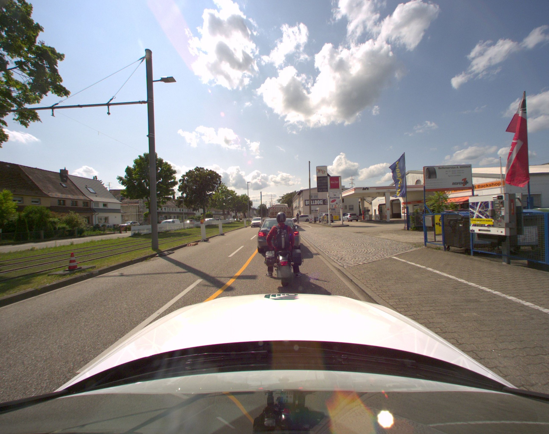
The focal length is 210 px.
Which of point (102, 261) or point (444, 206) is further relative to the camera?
point (444, 206)

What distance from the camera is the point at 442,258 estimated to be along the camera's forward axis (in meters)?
6.03

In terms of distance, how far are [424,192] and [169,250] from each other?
11.9 m

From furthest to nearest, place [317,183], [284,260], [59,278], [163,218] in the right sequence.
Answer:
[163,218]
[317,183]
[59,278]
[284,260]

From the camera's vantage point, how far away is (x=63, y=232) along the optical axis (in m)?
22.6

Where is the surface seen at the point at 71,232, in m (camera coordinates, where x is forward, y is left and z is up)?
(23.44, 23.59, -1.88)

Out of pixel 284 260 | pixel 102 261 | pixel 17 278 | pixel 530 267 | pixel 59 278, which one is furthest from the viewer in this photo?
pixel 102 261

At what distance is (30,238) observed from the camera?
63.1ft

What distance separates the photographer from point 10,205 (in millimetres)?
21621

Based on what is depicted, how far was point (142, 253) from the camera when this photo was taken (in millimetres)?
9642

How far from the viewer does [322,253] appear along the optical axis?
8278mm

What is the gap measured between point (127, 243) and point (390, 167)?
21610 millimetres

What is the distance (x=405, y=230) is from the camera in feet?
50.9

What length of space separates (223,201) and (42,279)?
5223 cm

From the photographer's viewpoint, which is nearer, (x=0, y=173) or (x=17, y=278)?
(x=17, y=278)

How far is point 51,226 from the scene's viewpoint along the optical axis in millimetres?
21068

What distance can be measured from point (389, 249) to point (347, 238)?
169 inches

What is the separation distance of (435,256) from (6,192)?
141 ft

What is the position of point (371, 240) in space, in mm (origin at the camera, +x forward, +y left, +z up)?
(10599, -4789, -1266)

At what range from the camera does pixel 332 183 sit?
25.5 meters

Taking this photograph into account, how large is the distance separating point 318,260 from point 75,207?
4368 centimetres

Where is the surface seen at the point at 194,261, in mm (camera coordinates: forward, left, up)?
(7468, 3043, -1632)

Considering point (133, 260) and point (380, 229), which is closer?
point (133, 260)
